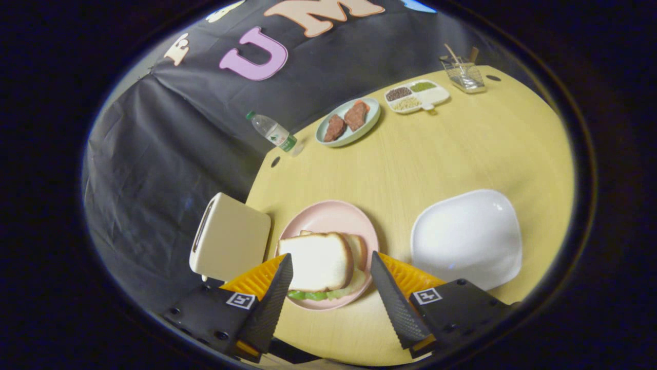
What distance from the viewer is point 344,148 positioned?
1.329 ft

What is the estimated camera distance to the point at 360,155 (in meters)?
0.358

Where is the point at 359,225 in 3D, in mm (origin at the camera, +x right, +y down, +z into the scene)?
(41, 60, 251)

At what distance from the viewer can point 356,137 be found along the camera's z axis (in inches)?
14.65

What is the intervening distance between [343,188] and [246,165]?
776 mm

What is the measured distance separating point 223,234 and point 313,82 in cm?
66.0

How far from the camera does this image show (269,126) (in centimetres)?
46.7

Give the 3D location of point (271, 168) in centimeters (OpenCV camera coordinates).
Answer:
(-25.0, -10.9, 64.7)

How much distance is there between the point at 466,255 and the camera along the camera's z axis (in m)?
0.139

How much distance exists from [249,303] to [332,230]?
8.94 inches

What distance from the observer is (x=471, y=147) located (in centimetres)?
20.1

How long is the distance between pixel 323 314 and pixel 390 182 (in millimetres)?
284

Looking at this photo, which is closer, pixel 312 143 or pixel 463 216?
pixel 463 216

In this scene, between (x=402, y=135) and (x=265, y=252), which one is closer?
(x=402, y=135)

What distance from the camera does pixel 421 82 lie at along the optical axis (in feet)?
1.048

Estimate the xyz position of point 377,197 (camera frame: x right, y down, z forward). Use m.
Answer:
(0.076, 0.011, 0.282)

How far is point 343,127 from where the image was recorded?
1.413ft

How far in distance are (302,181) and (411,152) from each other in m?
0.292

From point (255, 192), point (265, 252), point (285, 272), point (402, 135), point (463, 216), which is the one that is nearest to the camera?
point (285, 272)

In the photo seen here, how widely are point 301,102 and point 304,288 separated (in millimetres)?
746

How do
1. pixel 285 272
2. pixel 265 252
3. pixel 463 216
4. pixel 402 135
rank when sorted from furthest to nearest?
1. pixel 265 252
2. pixel 402 135
3. pixel 463 216
4. pixel 285 272

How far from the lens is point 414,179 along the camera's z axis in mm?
251
